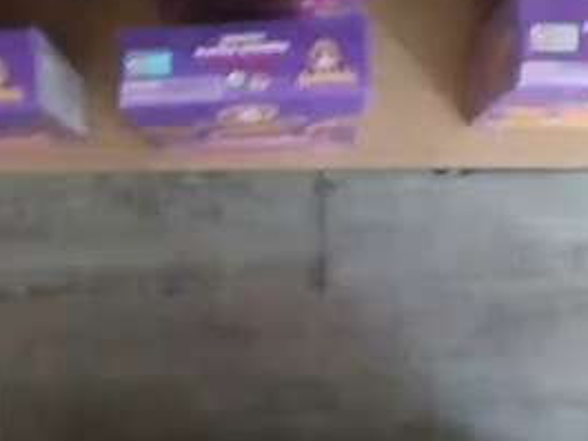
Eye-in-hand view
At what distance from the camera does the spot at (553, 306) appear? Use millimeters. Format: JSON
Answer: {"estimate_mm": 998}
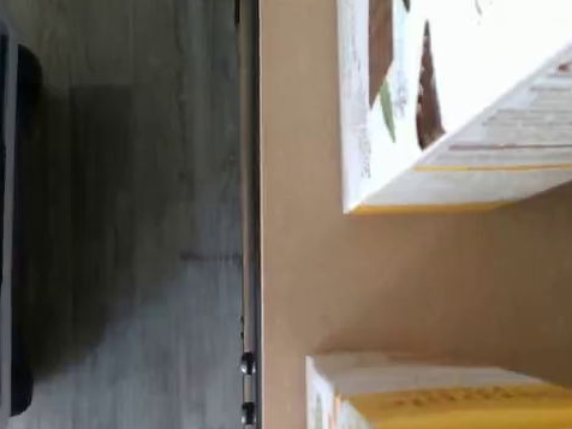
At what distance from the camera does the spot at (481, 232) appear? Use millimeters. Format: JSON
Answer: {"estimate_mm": 258}
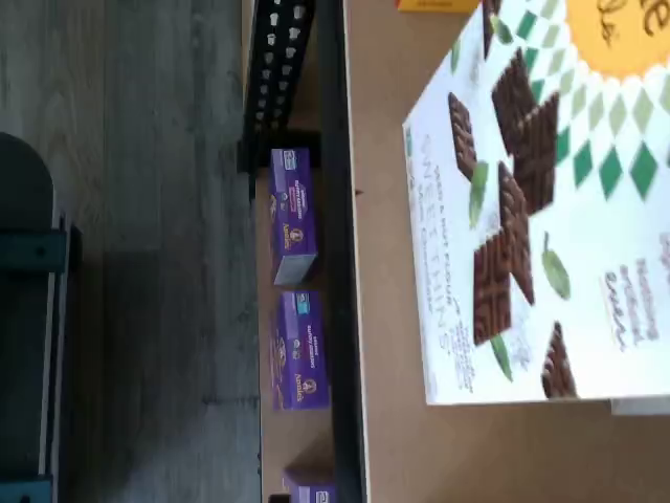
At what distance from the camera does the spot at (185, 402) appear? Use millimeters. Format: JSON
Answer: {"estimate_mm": 962}
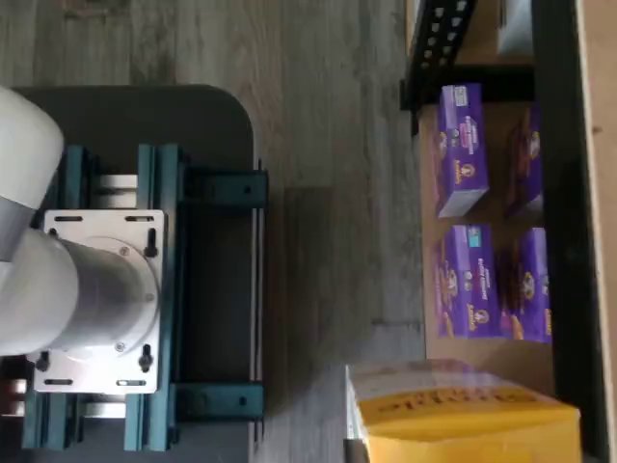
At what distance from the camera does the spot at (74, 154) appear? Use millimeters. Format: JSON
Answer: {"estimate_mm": 658}
